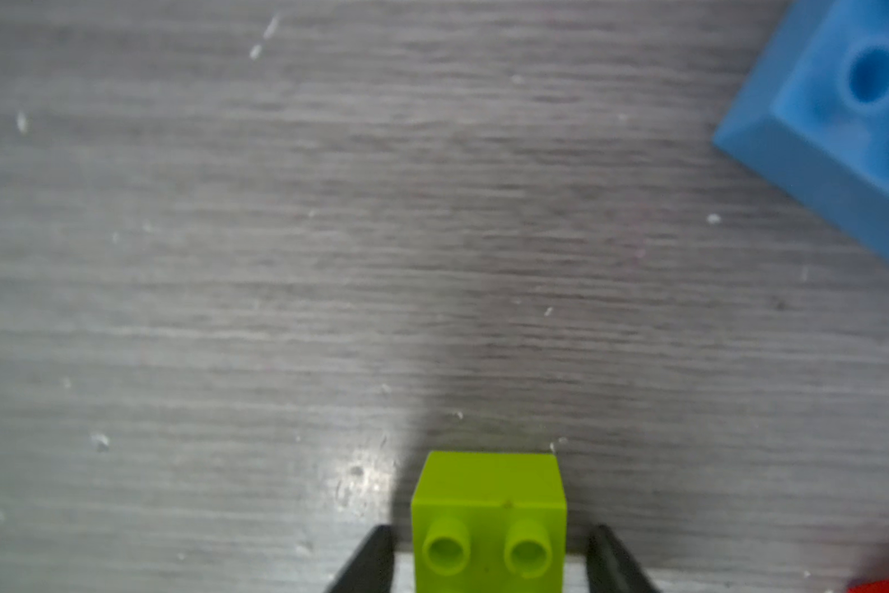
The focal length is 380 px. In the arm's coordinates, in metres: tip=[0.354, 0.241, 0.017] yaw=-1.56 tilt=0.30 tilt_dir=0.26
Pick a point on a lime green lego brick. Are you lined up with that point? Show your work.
Lime green lego brick: pixel (489, 500)
Where the gripper would land: (499, 542)
Error right in the image ≈ -0.001 m
Error up in the image ≈ 0.023 m
Image right, in the arm's axes = (cos(yaw), sin(yaw)) = (cos(-1.56), sin(-1.56)) = (0.011, -1.000)
Image up, in the arm's axes = (-sin(yaw), cos(yaw)) = (1.000, 0.011)
Move = error right × image right + error up × image up = -0.001 × (0.011, -1.000) + 0.023 × (1.000, 0.011) = (0.023, 0.001) m
Target = tip + move = (0.354, 0.241) + (0.023, 0.001) = (0.377, 0.242) m
Length of the move = √(0.023² + 0.001²) = 0.023 m
Lined up (within 0.02 m)? 0.023 ≥ 0.02, so no
